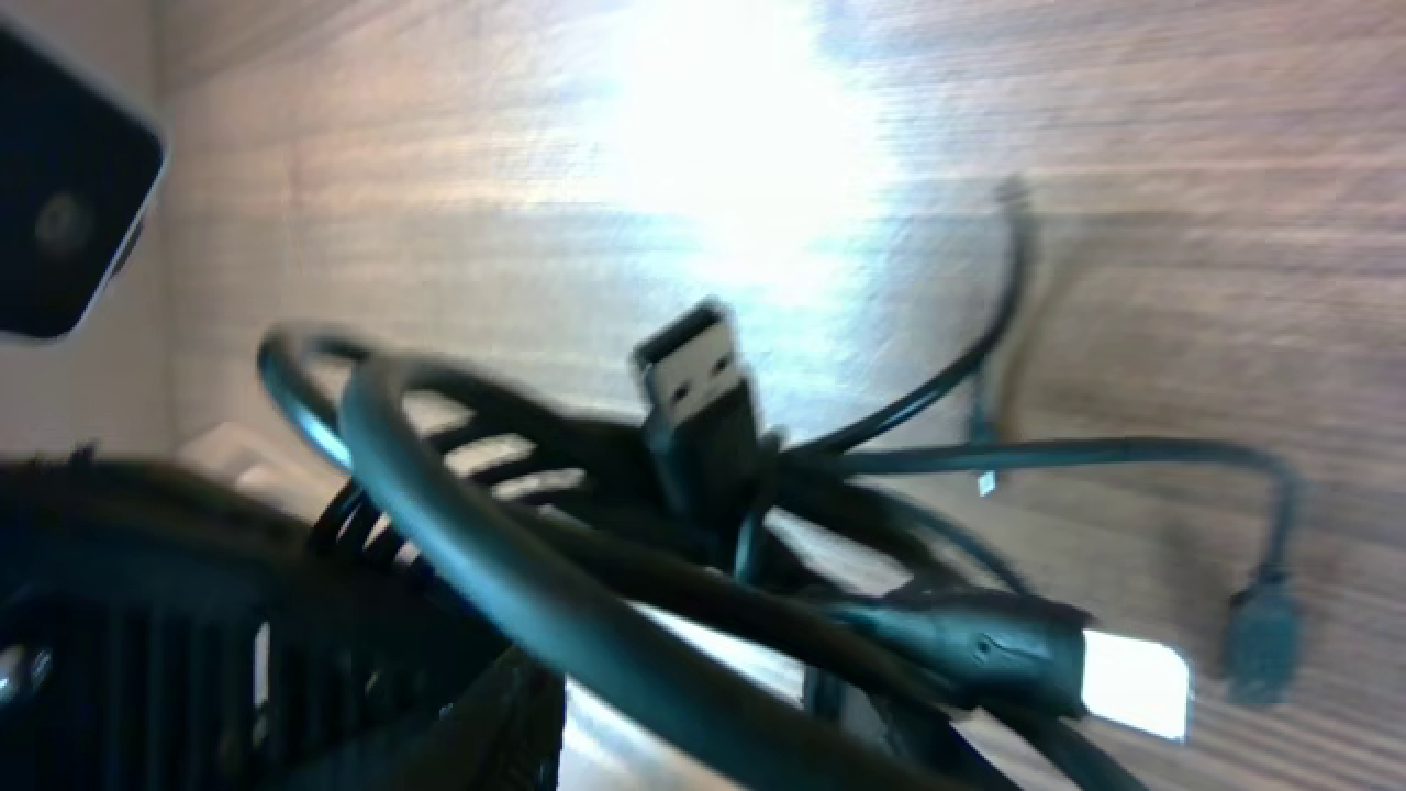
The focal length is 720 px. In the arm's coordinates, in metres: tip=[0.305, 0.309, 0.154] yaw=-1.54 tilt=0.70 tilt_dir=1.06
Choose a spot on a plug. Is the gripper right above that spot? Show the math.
Plug: pixel (1262, 636)
Spot straight below the gripper: (995, 469)
Error right in the image ≈ 0.069 m
Error up in the image ≈ -0.038 m
Image right, in the arm's axes = (cos(yaw), sin(yaw)) = (cos(-1.54), sin(-1.54)) = (0.031, -1.000)
Image up, in the arm's axes = (-sin(yaw), cos(yaw)) = (1.000, 0.031)
Move = error right × image right + error up × image up = 0.069 × (0.031, -1.000) + (-0.038) × (1.000, 0.031) = (-0.036, -0.070) m
Target = tip + move = (0.305, 0.309) + (-0.036, -0.070) = (0.269, 0.239) m
Distance to move = √((-0.036)² + (-0.070)²) = 0.079 m
Lined up (within 0.02 m)? 0.079 ≥ 0.02, so no
